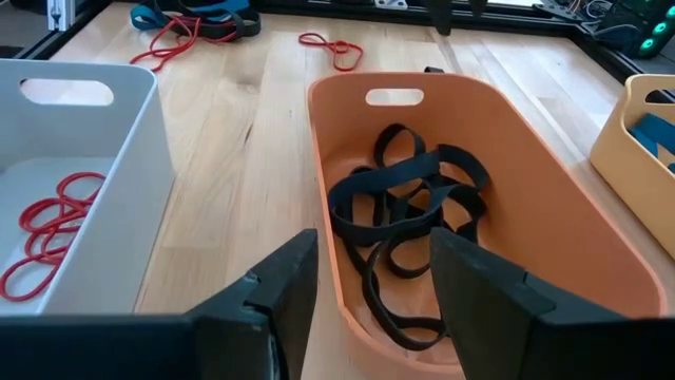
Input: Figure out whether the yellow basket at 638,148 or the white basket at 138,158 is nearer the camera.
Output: white basket
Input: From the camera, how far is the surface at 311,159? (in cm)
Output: 30.0
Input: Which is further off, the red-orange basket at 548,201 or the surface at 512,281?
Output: red-orange basket at 548,201
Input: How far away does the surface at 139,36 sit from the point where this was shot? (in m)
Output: 0.427
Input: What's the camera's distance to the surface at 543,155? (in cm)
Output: 21.3
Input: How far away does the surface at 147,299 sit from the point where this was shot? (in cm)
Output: 20.4
